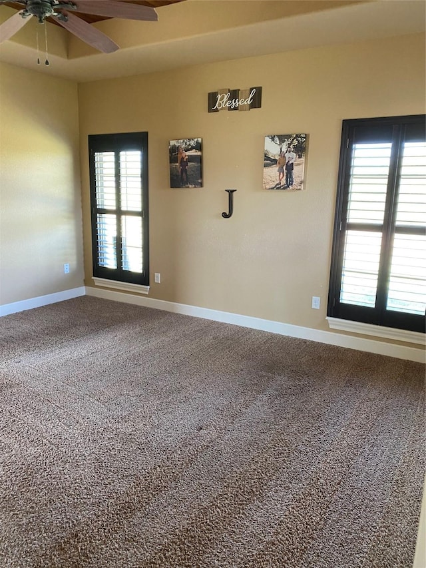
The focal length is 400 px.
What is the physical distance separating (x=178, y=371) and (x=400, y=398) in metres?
1.67

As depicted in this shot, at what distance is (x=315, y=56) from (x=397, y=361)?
2755 mm

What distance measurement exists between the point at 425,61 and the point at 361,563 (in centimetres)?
337

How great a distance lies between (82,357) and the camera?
3.50 metres

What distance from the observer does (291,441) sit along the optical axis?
2402 millimetres

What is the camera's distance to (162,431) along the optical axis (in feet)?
8.11

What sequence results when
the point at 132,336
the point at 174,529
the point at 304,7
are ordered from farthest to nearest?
the point at 132,336 > the point at 304,7 > the point at 174,529

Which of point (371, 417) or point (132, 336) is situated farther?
point (132, 336)

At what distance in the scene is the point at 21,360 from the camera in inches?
134

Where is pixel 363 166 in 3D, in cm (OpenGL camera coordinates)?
(129, 100, -345)

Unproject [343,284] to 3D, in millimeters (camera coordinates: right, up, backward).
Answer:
(1203, -6, -3711)

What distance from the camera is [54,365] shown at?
3.31 m

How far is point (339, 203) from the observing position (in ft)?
11.9

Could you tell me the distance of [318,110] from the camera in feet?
11.8

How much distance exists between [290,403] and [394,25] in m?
2.88

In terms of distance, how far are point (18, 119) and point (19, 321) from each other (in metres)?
2.22

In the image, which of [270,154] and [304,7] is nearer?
[304,7]

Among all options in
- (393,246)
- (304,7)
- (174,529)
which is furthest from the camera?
(393,246)

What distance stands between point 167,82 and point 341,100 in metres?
1.91

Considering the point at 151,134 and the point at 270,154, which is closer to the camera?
the point at 270,154

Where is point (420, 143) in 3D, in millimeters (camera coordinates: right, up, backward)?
(1642, 1112, -3195)

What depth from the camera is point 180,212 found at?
179 inches

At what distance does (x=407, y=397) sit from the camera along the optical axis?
2.93 meters
